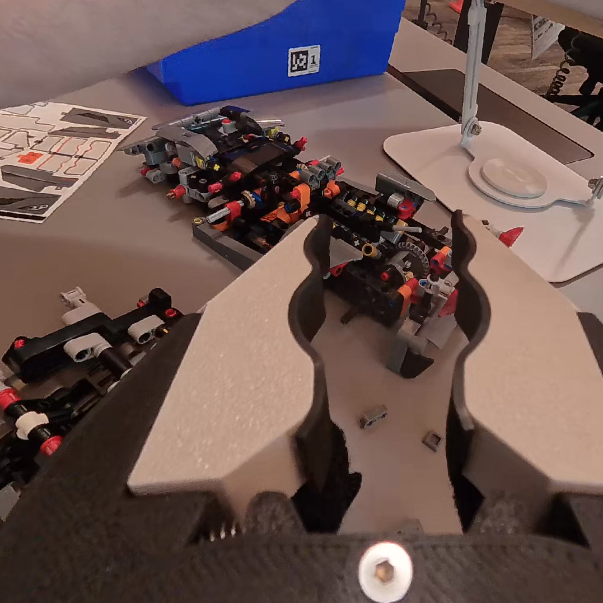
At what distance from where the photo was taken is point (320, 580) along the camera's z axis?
0.171 ft

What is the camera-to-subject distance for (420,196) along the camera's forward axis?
11.28 inches

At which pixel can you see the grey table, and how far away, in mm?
[28,283], 295 mm

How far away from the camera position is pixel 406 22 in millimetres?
722

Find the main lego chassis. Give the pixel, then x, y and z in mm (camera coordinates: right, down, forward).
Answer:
(296, 196), at (1, -67, 282)

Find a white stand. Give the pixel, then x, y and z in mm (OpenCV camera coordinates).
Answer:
(517,184), at (195, -105, 364)

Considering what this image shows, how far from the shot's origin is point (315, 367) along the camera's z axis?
0.270ft

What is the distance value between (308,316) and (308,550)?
2.16 inches

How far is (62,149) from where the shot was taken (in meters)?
0.39

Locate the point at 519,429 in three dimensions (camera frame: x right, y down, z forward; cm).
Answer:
(3.4, 2.0, 6.6)

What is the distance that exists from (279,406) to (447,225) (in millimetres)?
301

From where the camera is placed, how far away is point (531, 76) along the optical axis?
8.696 feet

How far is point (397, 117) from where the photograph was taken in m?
0.47

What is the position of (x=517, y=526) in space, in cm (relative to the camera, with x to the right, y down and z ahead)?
(2.8, 2.9, 5.6)

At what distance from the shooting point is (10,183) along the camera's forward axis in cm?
35.8
